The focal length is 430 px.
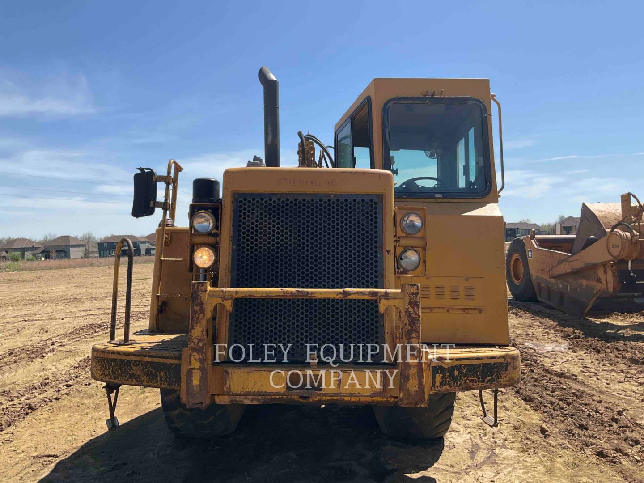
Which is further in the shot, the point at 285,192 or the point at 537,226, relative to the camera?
the point at 537,226

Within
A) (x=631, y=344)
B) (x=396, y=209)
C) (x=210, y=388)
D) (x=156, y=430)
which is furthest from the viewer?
(x=631, y=344)

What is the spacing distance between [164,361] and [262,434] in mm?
1407

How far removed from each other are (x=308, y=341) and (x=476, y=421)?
218 cm

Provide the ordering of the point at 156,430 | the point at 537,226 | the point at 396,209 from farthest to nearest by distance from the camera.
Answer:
the point at 537,226, the point at 156,430, the point at 396,209

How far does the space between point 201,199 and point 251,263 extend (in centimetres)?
59

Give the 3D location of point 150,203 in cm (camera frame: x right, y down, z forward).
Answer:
(-134, -29, 335)

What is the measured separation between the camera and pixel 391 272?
2.90 meters

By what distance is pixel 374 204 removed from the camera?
2.98 meters

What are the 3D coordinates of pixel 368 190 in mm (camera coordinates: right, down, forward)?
(319, -350, 2963)

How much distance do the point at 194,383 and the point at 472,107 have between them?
3208 mm

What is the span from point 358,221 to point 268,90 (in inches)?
67.8

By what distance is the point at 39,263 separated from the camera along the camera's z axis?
42.2 m

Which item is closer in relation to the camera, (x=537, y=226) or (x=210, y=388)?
(x=210, y=388)

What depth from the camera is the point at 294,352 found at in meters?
2.79

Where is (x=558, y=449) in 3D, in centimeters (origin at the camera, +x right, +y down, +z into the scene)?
(188, 166, 342)

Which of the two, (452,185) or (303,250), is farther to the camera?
(452,185)

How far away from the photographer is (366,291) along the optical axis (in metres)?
2.54

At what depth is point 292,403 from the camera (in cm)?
254

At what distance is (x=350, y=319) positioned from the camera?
281cm

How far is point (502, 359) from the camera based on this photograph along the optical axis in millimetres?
2680

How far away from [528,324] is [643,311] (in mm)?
2428

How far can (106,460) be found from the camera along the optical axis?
3.31 meters
